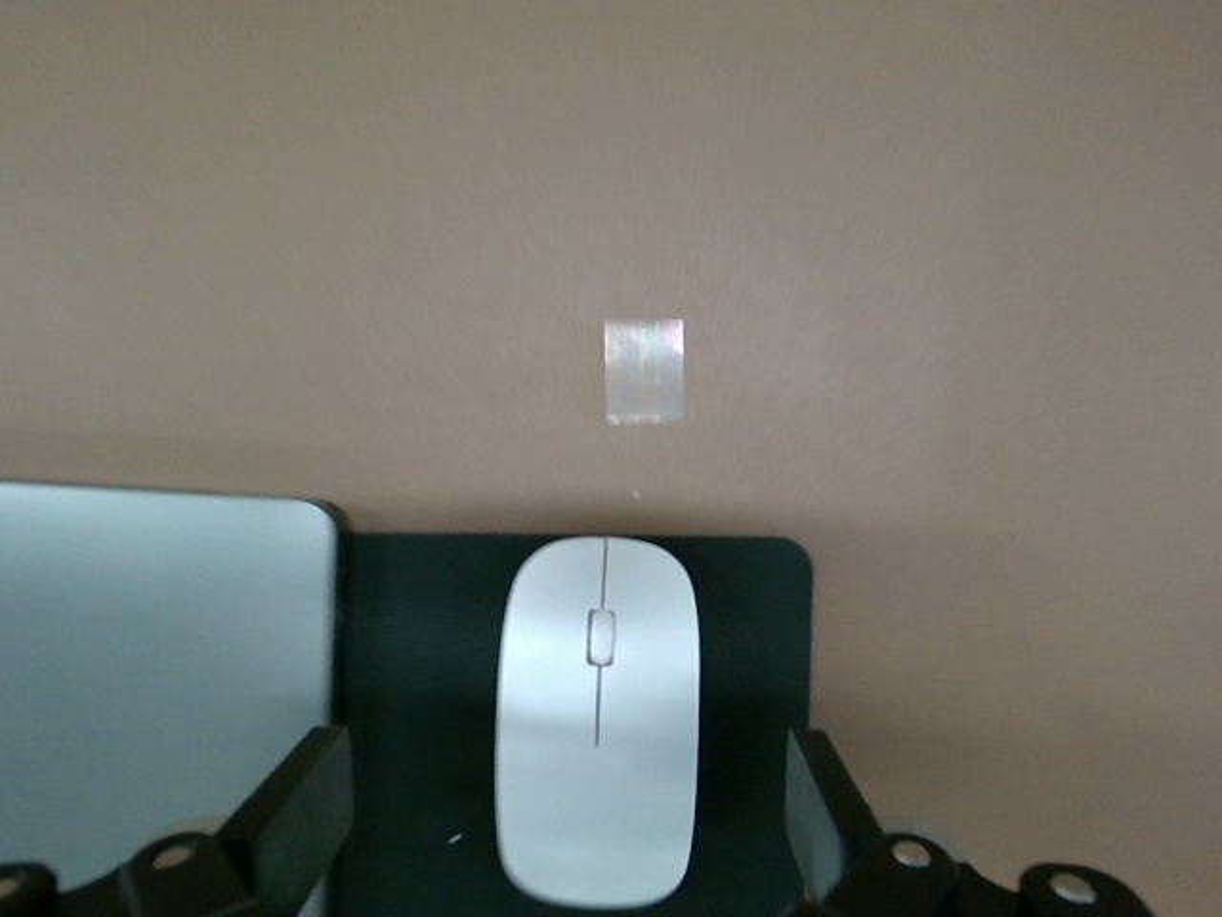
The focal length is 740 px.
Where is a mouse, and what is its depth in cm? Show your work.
Location: (600, 631)
Opposite edges: (495, 720), (697, 725)
Apparent size = sqrt((697 - 495)**2 + (725 - 720)**2) = 202 px
Real size ~ 5.6 cm
Distance from the camera = focal length * real size / apparent size = 740 * 5.6 / 202 = 20.5 cm
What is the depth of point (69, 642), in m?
0.22
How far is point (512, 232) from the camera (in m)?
0.23
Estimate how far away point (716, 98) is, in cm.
22.4
